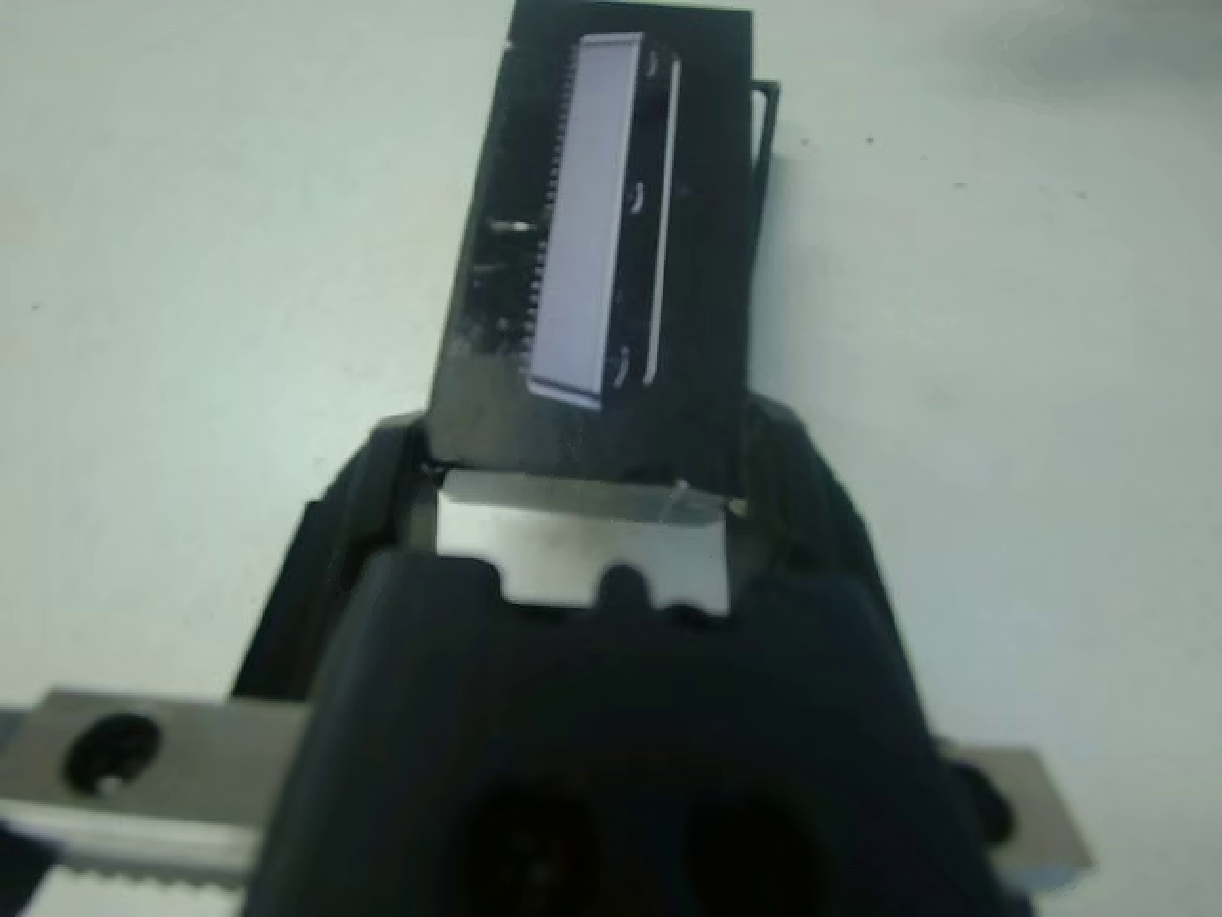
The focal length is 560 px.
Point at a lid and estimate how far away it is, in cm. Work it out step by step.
Location: (602, 251)
Opposite edges: (462, 249), (750, 268)
Size in the image = √((750 - 462)² + (268 - 249)²) = 289 px
True size ≈ 5.4 cm
Depth = focal length × true size / size in the image = 560 × 5.4 / 289 = 10.5 cm
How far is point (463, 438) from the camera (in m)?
0.096
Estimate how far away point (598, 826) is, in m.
0.039
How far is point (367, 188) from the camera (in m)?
0.194
